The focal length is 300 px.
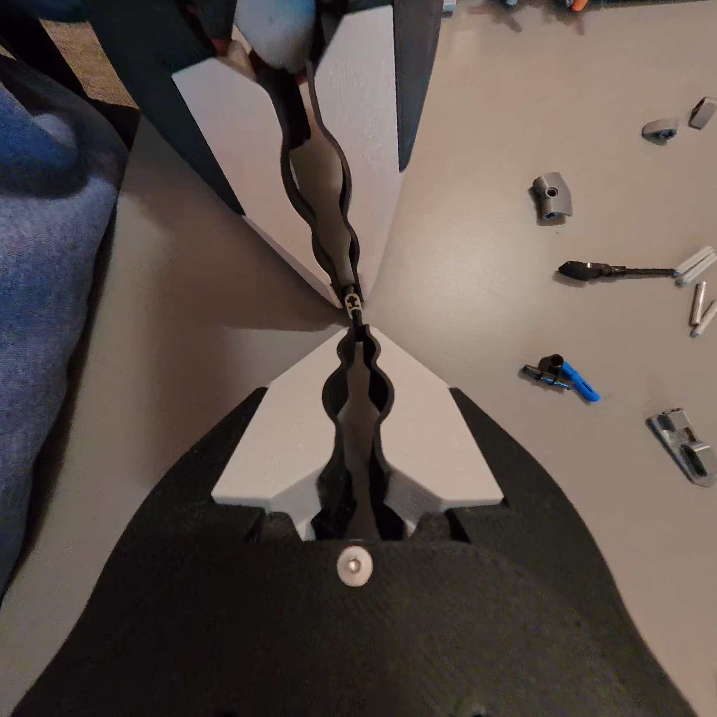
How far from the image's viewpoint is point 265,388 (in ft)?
0.31

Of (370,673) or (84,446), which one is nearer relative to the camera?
(370,673)

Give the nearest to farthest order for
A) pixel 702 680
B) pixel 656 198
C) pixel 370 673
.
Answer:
pixel 370 673, pixel 702 680, pixel 656 198

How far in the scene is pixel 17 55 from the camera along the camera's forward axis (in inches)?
13.33

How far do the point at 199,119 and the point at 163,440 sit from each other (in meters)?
0.14

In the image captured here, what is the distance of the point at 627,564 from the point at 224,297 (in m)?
0.24

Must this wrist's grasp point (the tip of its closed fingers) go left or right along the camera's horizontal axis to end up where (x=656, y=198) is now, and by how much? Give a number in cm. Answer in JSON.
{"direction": "right", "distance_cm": 16.9}

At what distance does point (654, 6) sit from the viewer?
19.3 cm

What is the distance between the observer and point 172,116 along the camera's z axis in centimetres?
9.2

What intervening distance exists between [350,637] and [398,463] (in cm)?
3.4

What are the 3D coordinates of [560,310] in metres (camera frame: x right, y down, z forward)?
(0.109, -0.026, 0.163)

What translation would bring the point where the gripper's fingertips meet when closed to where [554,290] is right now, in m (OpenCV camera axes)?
(0.107, -0.022, 0.012)

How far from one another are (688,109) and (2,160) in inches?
14.36

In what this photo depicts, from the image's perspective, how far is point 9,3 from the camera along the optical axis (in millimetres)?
172

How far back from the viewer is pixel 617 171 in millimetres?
175

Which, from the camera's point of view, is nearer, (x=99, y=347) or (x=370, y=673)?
(x=370, y=673)

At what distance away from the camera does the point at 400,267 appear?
0.17 meters

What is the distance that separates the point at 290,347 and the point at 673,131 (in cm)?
24.9

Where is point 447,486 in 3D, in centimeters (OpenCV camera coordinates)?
(2.0, 2.8, 6.6)

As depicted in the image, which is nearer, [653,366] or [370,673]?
[370,673]

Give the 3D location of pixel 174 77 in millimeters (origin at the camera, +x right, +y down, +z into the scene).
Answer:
(-53, -80, 86)

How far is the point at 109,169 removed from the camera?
0.18 m

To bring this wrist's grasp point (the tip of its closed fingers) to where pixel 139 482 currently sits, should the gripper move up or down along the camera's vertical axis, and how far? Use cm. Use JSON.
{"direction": "down", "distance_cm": 7.9}

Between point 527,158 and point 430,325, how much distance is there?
11.9 cm

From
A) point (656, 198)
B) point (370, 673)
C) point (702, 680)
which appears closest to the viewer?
point (370, 673)

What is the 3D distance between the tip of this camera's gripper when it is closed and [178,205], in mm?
138

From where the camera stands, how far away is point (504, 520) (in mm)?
60
